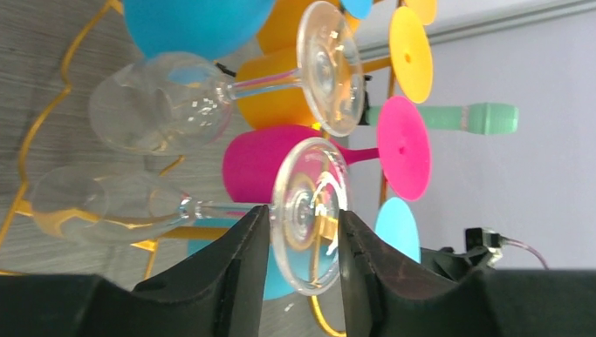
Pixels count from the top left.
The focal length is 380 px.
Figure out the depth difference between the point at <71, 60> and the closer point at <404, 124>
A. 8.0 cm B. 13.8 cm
B
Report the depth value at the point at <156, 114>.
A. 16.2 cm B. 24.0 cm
B
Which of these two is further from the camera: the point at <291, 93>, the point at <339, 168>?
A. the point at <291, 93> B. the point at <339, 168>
A
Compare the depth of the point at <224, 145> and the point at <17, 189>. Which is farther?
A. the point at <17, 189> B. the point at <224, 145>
B
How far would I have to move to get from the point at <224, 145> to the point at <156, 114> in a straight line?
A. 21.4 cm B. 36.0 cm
B
